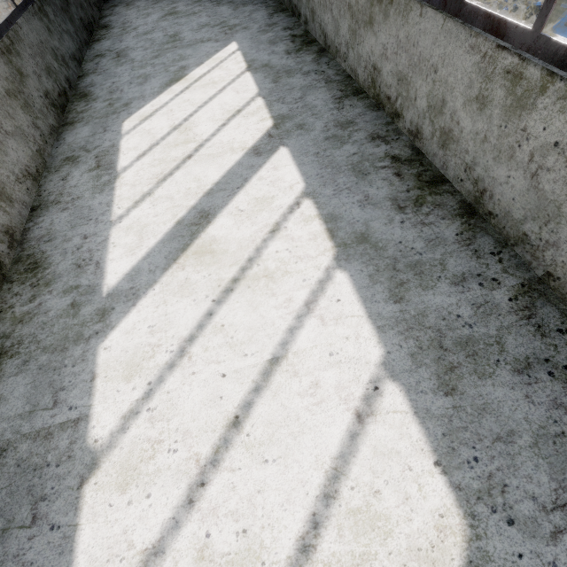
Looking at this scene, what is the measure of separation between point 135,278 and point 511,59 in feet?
8.18

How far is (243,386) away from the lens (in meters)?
1.50

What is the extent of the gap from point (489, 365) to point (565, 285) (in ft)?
1.96

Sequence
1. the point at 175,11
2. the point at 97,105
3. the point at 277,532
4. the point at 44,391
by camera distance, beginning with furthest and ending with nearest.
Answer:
the point at 175,11, the point at 97,105, the point at 44,391, the point at 277,532

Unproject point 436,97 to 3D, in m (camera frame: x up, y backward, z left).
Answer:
(1.29, -1.96, -1.06)

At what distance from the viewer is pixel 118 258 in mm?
2141

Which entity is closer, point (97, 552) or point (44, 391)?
point (97, 552)

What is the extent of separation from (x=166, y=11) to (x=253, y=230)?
6.32 meters

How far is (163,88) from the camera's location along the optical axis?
364 centimetres

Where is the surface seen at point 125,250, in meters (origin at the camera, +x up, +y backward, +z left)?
(0.25, -2.18, 1.21)

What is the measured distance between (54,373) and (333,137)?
2741 millimetres

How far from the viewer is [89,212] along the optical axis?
2490 mm

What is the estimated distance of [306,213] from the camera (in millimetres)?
2105

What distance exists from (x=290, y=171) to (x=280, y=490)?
2.18 metres

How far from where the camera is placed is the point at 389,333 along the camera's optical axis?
1.54m

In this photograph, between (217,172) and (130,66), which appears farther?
(130,66)

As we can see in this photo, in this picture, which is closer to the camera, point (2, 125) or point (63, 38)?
point (2, 125)

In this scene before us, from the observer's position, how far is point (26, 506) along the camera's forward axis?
1354mm

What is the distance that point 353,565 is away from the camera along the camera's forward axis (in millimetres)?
1088

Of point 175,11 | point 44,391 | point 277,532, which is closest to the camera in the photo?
point 277,532

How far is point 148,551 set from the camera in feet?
3.93

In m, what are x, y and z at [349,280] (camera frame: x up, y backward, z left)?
(0.02, -1.75, -0.41)

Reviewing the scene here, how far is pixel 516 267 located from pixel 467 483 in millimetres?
1189
